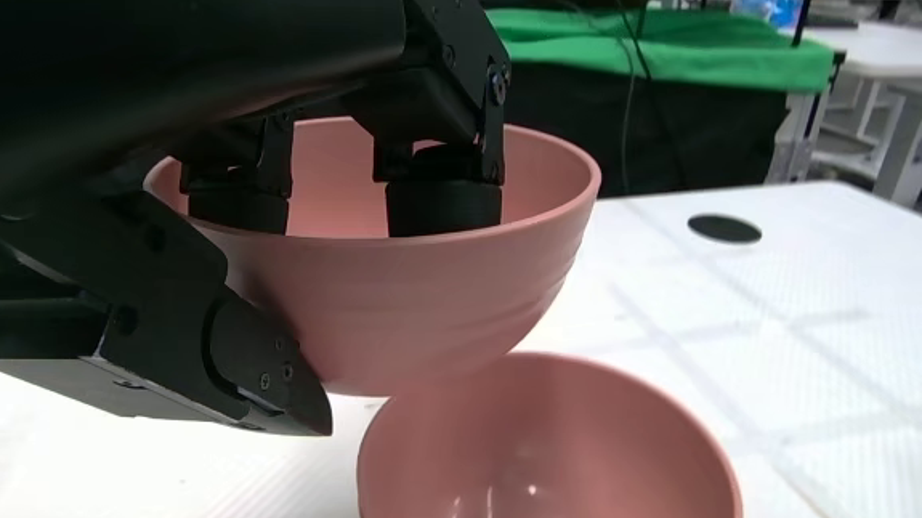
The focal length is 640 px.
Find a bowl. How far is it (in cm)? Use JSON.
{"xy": [539, 480], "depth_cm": 24.8}
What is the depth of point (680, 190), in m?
0.929
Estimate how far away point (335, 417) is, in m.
0.318
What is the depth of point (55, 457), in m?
0.287
